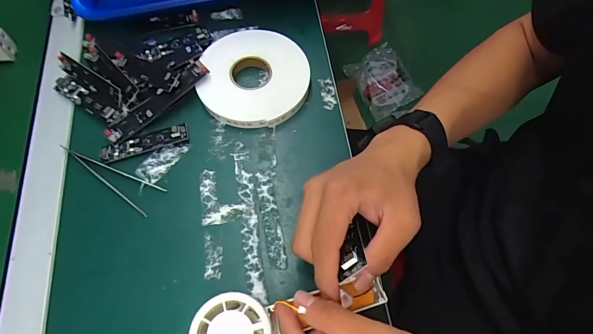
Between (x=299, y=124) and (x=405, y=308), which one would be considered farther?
(x=405, y=308)

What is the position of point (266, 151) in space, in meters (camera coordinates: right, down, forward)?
(-0.031, -0.017, 0.371)

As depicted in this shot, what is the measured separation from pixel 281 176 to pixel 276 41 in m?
0.17

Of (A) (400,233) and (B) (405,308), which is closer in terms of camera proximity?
(A) (400,233)

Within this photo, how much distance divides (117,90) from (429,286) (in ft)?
1.49

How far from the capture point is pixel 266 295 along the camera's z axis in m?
0.31

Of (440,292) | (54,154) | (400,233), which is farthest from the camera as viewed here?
(440,292)

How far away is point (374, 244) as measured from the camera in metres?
0.26

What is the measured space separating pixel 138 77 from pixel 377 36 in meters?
1.30

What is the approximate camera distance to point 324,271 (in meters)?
0.26

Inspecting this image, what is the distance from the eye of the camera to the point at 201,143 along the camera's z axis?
14.81 inches

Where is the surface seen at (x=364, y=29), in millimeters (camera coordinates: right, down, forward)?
(275, -555, 1410)

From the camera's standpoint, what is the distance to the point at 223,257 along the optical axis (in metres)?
0.33

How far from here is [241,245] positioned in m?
0.33

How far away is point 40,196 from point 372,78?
1174 millimetres

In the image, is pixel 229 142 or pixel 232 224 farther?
pixel 229 142

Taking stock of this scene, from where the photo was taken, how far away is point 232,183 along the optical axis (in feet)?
1.16

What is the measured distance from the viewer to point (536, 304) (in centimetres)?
35.1

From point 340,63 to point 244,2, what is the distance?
95.3 centimetres

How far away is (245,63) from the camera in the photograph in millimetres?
405

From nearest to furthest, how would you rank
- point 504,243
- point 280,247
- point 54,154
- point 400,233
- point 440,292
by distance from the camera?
point 400,233, point 280,247, point 54,154, point 504,243, point 440,292

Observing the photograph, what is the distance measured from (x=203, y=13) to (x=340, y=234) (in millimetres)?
343

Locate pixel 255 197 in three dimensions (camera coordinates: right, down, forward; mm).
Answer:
(-41, 31, 349)
